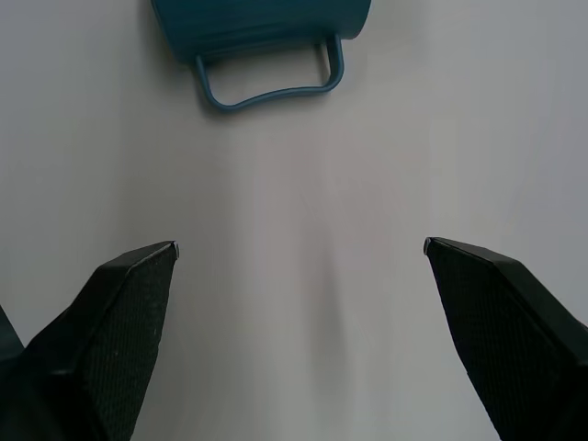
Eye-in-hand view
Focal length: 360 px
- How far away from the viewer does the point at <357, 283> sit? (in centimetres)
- 17.7 cm
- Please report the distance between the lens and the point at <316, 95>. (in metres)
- 0.191 m
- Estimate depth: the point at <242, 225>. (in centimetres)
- 18.2 cm
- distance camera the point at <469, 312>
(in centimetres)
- 8.0 cm
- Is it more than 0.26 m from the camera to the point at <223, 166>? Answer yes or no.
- No
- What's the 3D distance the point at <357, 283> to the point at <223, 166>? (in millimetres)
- 89 mm
